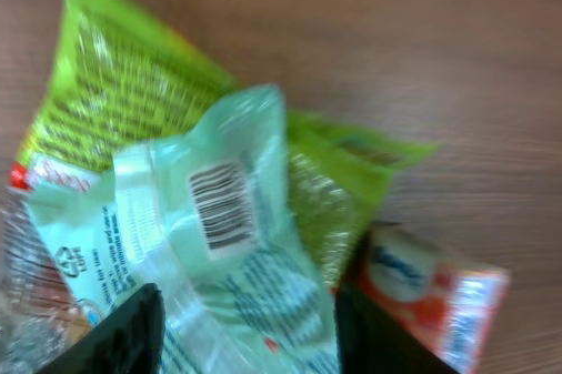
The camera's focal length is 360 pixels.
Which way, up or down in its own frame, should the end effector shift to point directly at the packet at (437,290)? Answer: down
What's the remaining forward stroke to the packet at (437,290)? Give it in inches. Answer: 1.3 inches
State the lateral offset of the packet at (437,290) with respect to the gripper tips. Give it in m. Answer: 0.072 metres right
